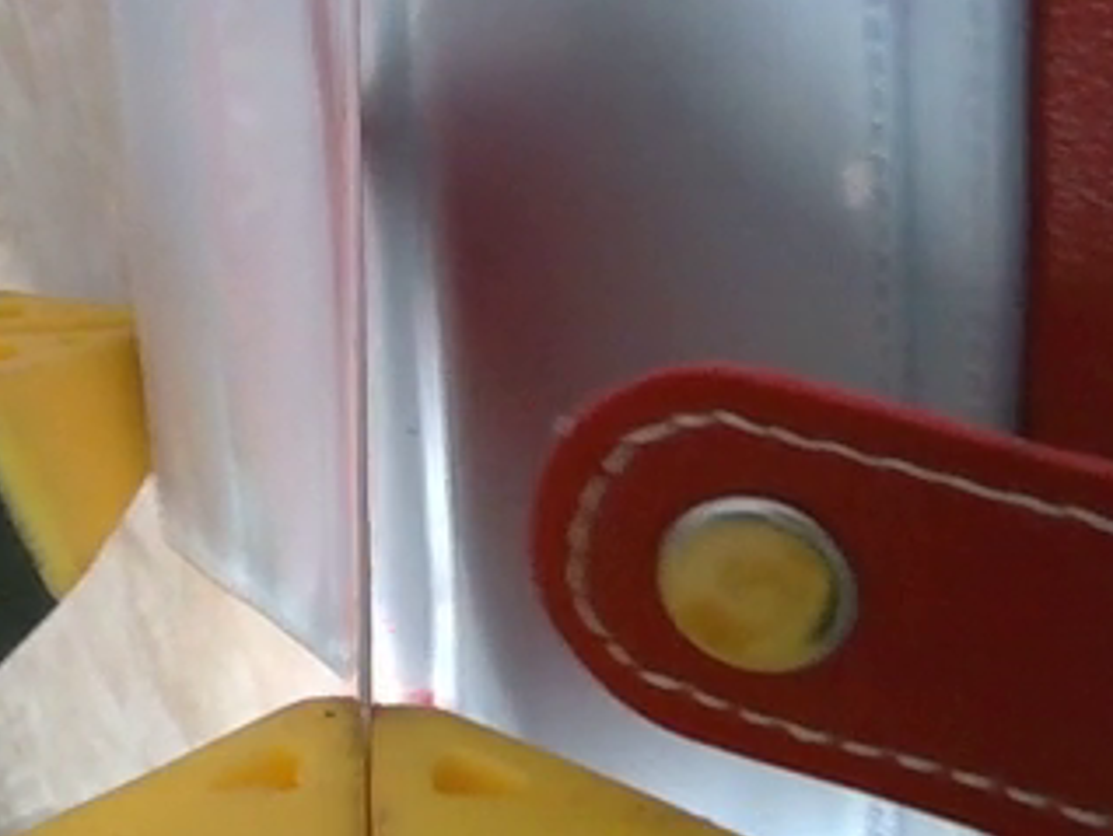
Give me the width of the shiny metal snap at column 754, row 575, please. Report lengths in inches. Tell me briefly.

roughly 0.4 in

